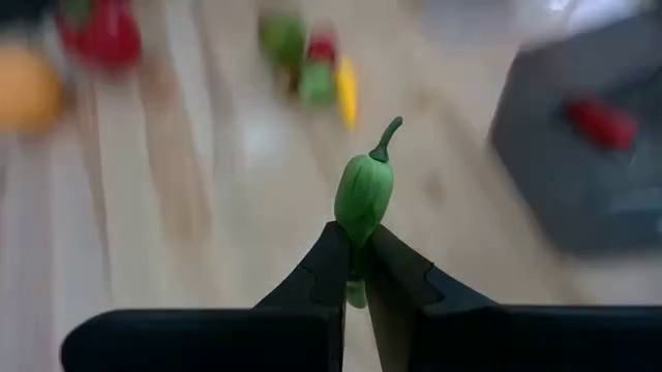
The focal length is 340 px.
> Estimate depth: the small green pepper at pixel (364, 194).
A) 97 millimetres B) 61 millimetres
A) 97 millimetres
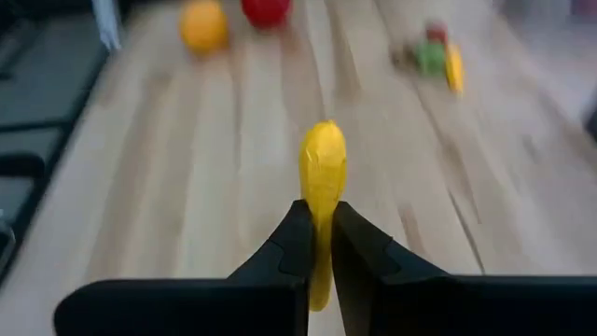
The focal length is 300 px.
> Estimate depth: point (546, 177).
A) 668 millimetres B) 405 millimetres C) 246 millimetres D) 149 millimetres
C) 246 millimetres
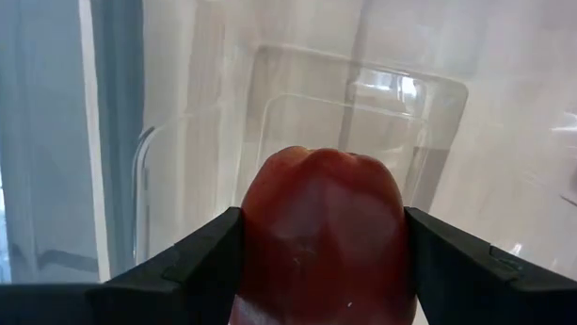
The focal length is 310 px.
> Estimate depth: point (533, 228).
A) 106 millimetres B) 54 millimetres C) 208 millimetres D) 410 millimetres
C) 208 millimetres
